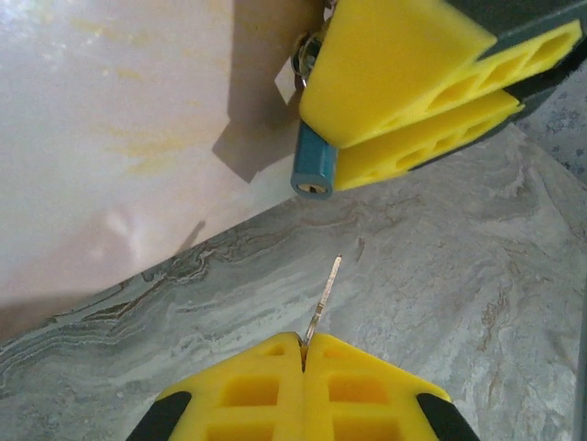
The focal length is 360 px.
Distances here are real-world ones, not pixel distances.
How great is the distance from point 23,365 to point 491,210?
40.6cm

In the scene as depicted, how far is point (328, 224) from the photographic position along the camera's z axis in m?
0.271

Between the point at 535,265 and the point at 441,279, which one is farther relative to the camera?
the point at 535,265

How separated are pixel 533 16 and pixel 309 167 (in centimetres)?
5.3

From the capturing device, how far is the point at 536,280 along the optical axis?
13.55 inches

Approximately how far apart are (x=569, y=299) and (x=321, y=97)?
38.7 cm

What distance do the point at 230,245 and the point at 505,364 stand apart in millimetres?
219

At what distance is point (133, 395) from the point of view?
15.9 cm

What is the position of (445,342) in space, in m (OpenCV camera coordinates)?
(0.104, 0.085, 0.252)

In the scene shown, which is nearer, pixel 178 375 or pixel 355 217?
pixel 178 375

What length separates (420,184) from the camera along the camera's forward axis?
0.358 m

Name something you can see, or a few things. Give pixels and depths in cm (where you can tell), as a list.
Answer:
- key (326, 292)
- padlock (313, 171): 8.7 cm
- counter (459, 276): 30.0 cm
- box (119, 138)

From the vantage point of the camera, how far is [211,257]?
215 mm

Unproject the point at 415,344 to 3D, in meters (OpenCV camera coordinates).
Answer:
(0.079, 0.082, 0.241)

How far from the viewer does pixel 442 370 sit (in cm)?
23.7

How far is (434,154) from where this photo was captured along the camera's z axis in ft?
0.373

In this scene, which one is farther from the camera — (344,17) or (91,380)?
(91,380)

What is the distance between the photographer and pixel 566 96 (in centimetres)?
57.3
